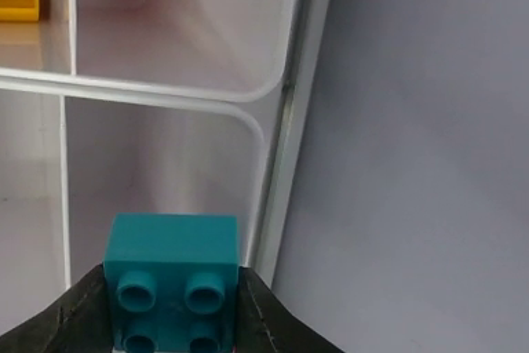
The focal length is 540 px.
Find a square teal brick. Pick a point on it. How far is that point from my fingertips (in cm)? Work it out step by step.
Where the fingertips would meet: pixel (173, 277), depth ≈ 14.9 cm
Square teal brick: pixel (171, 266), depth ≈ 13.2 cm
Forward = object depth - fingertip depth = 13.2 - 14.9 = -1.7 cm
Right of the fingertips ≈ 0.0 cm
Down from the fingertips ≈ -0.5 cm
Total distance = √(forward² + right² + down²) = √((-1.7)² + 0.0² + (-0.5)²) = 1.8 cm
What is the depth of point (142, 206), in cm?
27.3
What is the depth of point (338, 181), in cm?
31.7
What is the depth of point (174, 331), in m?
0.142
